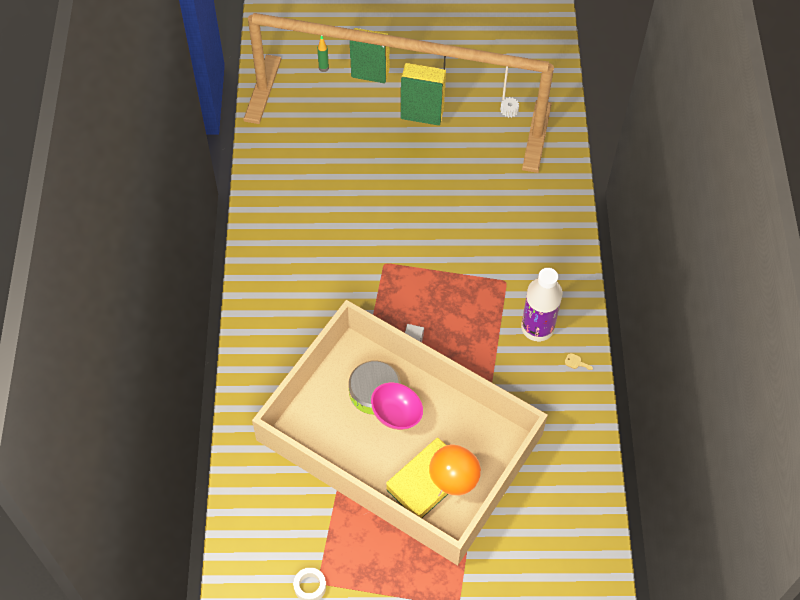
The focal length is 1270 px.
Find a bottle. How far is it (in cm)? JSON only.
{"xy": [542, 306], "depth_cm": 203.4}
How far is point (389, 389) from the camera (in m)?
2.028
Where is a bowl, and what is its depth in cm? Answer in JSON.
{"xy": [396, 406], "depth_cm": 202.9}
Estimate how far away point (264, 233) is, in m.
2.239
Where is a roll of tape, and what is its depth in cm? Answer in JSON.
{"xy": [304, 575], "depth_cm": 191.1}
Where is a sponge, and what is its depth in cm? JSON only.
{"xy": [369, 60], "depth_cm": 226.2}
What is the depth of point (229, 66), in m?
3.559
